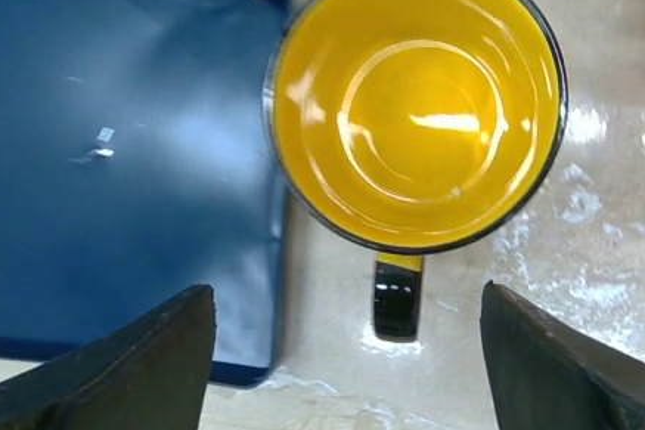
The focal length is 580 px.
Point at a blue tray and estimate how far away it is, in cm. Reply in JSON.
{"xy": [25, 52], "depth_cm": 27.9}
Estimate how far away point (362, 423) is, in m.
0.27
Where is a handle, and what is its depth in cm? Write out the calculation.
Position in the image: (396, 288)
Endpoints: (374, 296), (420, 299)
Span in the image = √((420 - 374)² + (299 - 296)²) = 46 px
Real span ≈ 1.5 cm
Distance = focal length × real span / span in the image = 580 × 1.5 / 46 = 18.9 cm
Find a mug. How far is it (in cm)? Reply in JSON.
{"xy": [416, 99], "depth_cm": 23.9}
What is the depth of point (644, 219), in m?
0.24
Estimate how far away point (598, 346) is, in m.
0.10
